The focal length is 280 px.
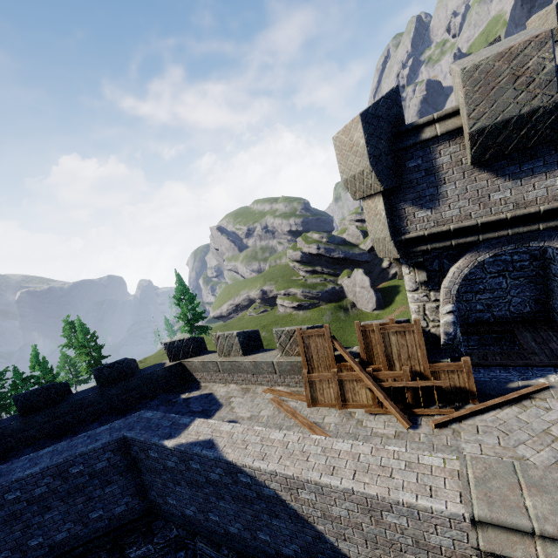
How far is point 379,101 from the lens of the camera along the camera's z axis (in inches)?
253

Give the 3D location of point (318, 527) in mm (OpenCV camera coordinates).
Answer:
(742, 4640, 5219)

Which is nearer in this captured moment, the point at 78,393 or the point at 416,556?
the point at 416,556

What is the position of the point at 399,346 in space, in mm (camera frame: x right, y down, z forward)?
(3288, 1840, 7598)

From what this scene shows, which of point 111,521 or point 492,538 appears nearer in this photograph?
point 492,538

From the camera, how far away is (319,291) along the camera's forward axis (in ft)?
198

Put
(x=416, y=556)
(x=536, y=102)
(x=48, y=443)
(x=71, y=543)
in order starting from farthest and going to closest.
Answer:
(x=48, y=443)
(x=71, y=543)
(x=536, y=102)
(x=416, y=556)

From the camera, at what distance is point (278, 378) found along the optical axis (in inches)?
394

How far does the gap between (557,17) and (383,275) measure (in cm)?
4983

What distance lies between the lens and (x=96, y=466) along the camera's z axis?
25.6 ft

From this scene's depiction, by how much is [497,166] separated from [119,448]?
11.8 m

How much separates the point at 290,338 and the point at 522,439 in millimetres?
6170

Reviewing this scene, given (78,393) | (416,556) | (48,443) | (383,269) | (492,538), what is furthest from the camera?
(383,269)

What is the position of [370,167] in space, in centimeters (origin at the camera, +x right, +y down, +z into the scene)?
(215, -260, 653)

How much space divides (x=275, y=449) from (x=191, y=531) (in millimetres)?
5418

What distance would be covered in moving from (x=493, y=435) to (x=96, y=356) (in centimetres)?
5401

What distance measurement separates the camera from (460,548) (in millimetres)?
3969

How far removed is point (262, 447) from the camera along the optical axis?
5973mm

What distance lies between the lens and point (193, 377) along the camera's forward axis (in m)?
12.3

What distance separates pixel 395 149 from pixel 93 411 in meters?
14.3

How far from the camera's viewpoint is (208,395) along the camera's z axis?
1087cm

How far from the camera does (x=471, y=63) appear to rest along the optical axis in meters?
5.31
